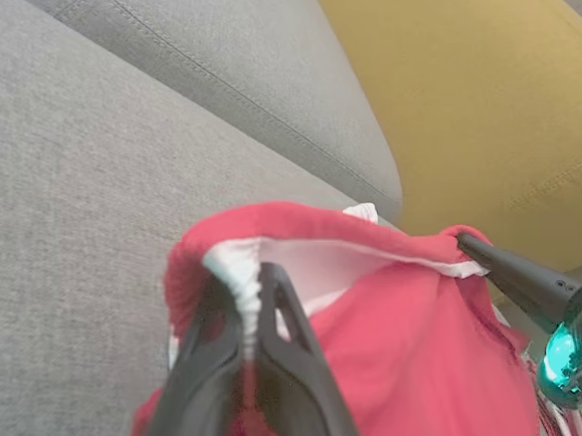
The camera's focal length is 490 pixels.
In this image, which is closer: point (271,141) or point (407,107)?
Point (271,141)

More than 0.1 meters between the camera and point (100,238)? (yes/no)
Yes

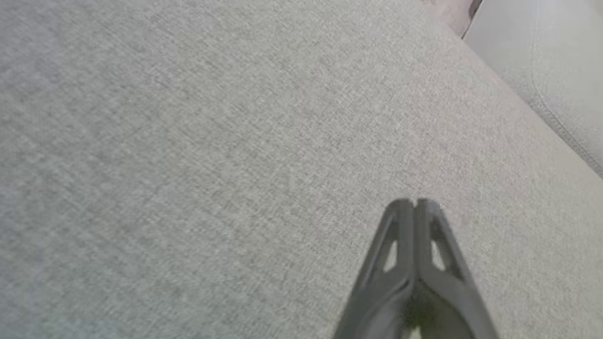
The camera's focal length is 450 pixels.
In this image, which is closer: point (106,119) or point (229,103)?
Point (106,119)

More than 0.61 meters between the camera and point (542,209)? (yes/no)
No

